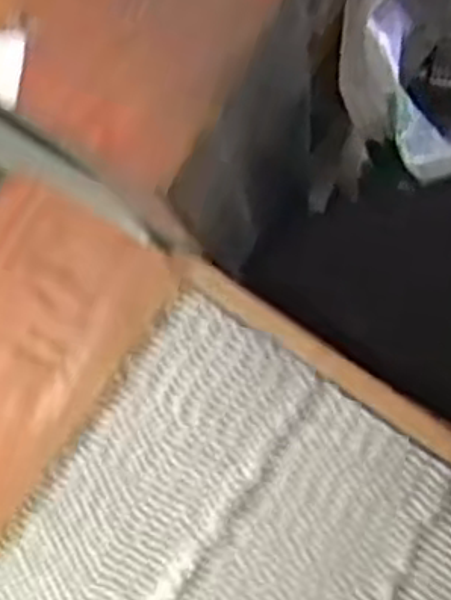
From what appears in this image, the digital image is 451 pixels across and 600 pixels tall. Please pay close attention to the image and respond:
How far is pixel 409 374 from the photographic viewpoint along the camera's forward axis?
0.581m

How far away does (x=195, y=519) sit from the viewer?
1.569 feet

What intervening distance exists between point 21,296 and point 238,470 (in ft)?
0.532

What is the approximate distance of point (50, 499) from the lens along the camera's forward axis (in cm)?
48.6

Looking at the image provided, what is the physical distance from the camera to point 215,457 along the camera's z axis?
18.85 inches

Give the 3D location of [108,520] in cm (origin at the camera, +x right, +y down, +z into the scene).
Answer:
(-5.3, 10.1, 48.2)

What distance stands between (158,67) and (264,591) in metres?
0.266

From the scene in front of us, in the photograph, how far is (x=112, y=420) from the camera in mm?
483

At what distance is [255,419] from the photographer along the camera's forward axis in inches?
18.84

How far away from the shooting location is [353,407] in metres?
0.476

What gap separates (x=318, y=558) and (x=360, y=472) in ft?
0.142

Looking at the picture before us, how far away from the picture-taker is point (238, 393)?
47.9cm

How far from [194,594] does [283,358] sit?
11.4cm

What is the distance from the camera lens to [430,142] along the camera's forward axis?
24.85 inches

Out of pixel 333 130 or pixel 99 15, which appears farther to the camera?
pixel 333 130

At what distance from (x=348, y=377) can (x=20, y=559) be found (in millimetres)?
173

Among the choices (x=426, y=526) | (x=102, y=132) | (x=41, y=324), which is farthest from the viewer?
(x=41, y=324)

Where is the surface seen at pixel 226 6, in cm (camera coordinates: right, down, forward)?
(0.0, -9.5, 31.6)

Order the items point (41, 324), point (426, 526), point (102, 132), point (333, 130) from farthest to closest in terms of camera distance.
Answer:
point (333, 130) > point (41, 324) > point (426, 526) > point (102, 132)

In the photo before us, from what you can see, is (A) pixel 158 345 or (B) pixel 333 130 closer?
(A) pixel 158 345

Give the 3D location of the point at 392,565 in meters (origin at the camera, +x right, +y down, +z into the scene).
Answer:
(0.078, 0.122, 0.470)

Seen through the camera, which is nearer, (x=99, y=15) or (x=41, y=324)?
(x=99, y=15)

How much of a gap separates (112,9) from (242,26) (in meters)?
0.043
